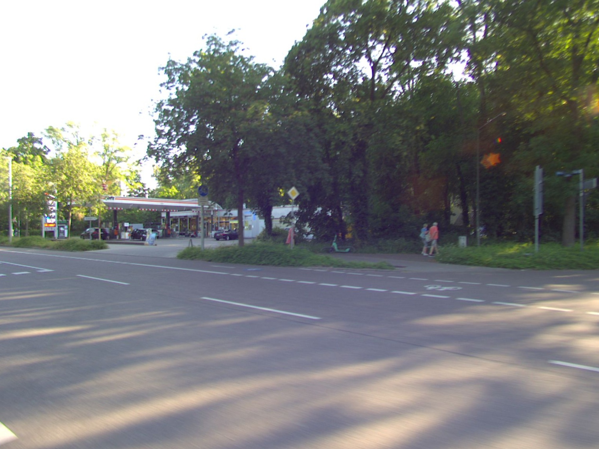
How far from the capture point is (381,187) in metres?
33.4

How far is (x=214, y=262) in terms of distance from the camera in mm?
17225

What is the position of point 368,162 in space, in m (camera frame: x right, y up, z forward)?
(3.92, 3.46, 23.14)

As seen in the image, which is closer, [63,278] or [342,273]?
[63,278]

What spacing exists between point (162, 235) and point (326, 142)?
141 ft

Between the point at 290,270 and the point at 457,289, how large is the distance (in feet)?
19.7

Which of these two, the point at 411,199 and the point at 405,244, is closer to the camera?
the point at 405,244

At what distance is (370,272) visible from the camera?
45.3 ft

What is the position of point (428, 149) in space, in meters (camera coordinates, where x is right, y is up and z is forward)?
(10.80, 6.18, 34.22)

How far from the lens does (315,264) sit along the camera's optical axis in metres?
15.2

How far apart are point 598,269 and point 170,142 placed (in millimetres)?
17292

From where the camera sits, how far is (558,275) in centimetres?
1401

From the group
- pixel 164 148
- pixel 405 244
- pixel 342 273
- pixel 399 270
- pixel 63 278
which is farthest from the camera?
pixel 405 244

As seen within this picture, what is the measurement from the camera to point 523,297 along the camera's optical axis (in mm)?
8684

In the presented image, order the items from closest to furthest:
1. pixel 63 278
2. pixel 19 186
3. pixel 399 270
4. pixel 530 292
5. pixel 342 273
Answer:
1. pixel 530 292
2. pixel 63 278
3. pixel 342 273
4. pixel 399 270
5. pixel 19 186

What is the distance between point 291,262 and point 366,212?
966cm

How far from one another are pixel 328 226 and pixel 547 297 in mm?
18390

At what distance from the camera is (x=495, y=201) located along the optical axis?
26446mm

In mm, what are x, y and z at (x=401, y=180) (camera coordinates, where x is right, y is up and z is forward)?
(8917, 3776, 35638)

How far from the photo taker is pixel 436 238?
2102 cm

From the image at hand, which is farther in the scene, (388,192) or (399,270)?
(388,192)

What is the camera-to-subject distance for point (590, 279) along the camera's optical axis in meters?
12.2

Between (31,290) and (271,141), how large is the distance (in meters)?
10.4
